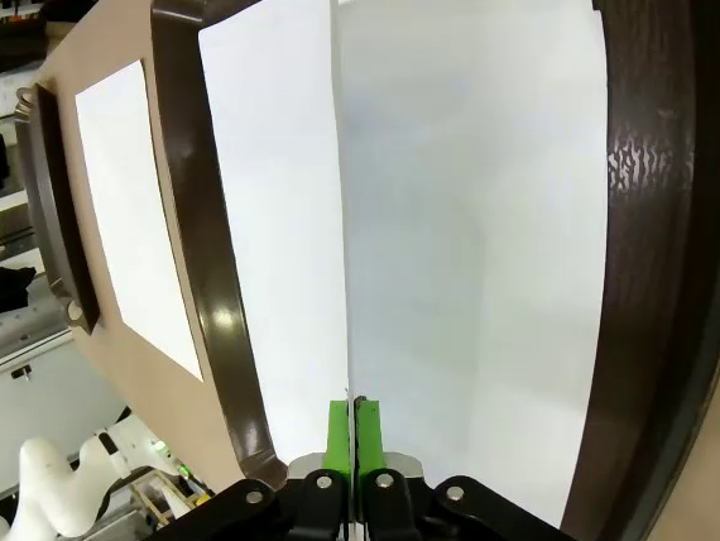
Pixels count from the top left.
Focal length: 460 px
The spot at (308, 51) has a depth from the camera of 7.3 inches.
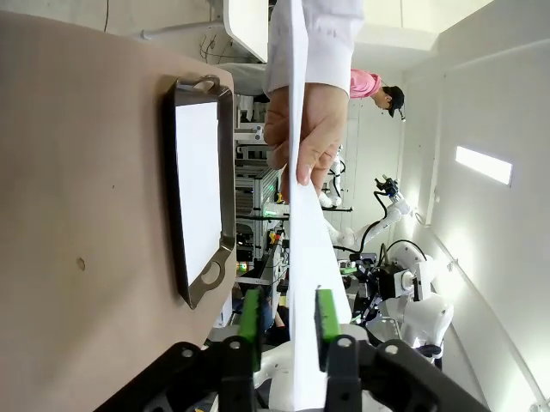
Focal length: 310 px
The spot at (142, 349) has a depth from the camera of 15.4 inches.
